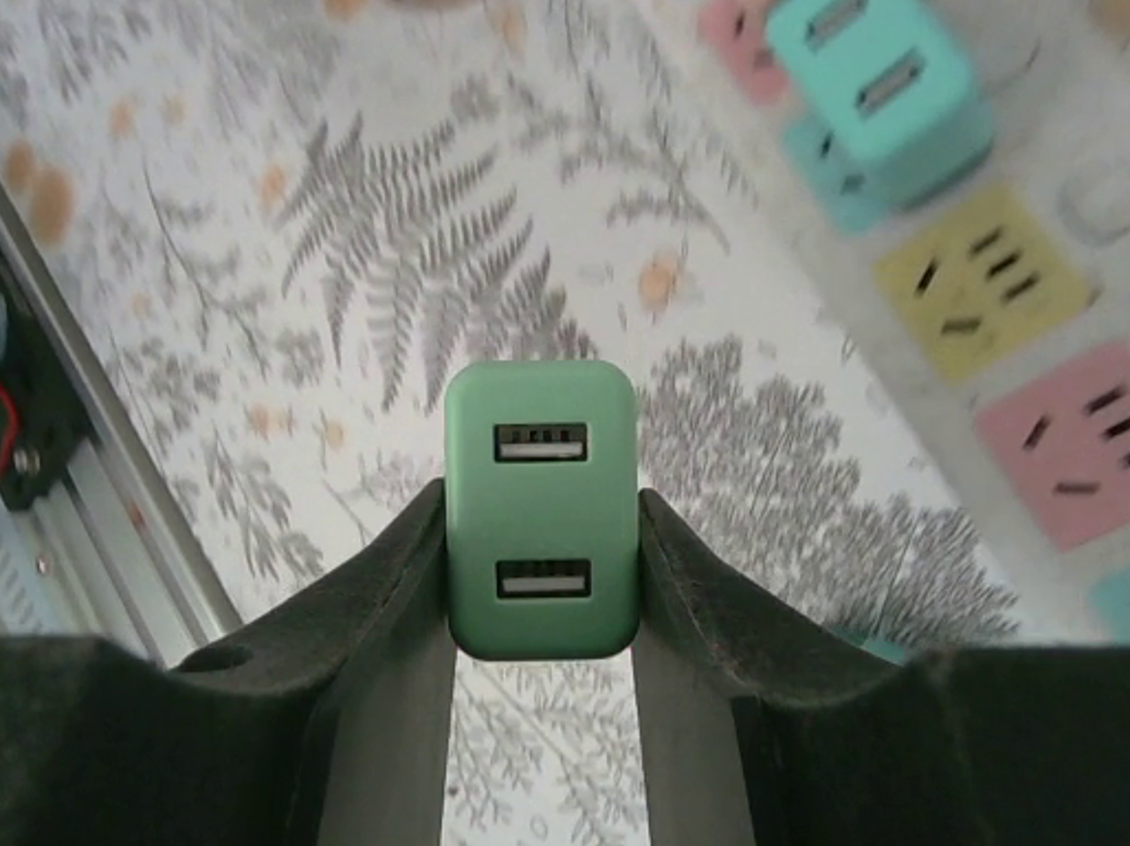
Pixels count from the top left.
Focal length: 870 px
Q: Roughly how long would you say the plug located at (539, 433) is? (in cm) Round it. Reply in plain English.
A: At full length, the plug located at (539, 433) measures close to 4 cm.
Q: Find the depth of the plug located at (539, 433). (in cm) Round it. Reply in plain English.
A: The depth of the plug located at (539, 433) is 12 cm.
